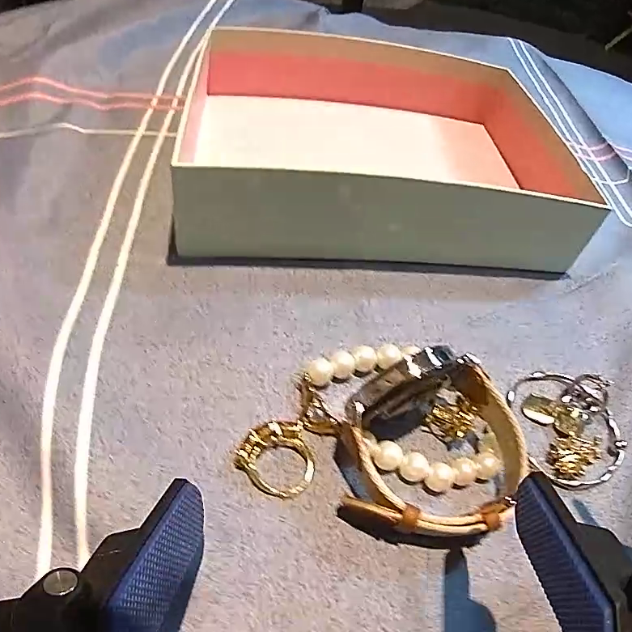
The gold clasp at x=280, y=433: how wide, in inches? 0.9 inches
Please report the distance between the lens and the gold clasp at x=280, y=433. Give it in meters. 0.157 meters
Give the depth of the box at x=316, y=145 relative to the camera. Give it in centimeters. 26.4 centimeters
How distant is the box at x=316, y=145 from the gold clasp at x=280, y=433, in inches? 7.0 inches
